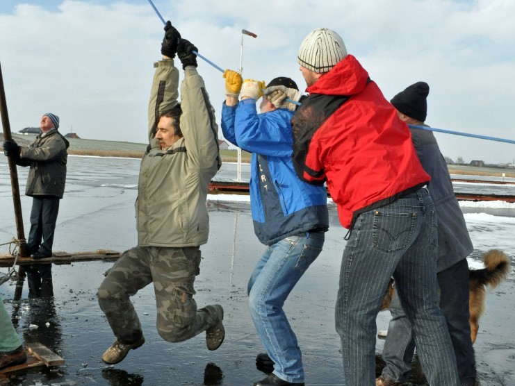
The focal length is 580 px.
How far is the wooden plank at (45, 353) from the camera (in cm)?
400.8
